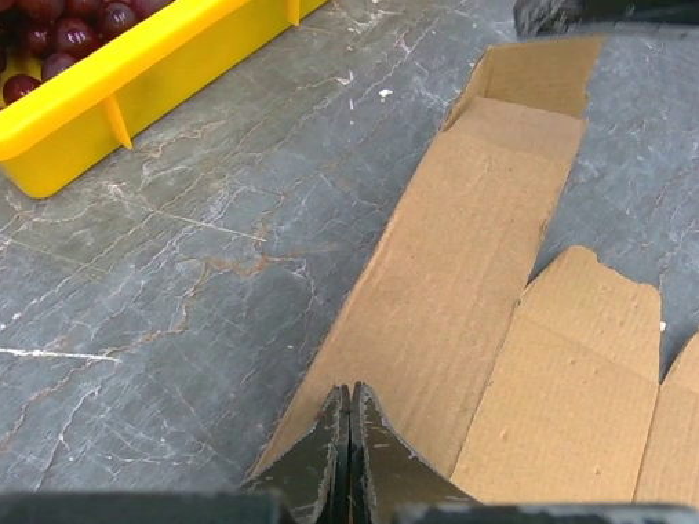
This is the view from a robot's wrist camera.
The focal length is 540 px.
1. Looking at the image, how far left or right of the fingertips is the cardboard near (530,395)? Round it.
9cm right
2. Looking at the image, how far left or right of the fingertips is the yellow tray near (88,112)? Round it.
11cm left
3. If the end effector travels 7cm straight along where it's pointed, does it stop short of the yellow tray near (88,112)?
Yes
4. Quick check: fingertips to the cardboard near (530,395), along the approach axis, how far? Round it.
6cm
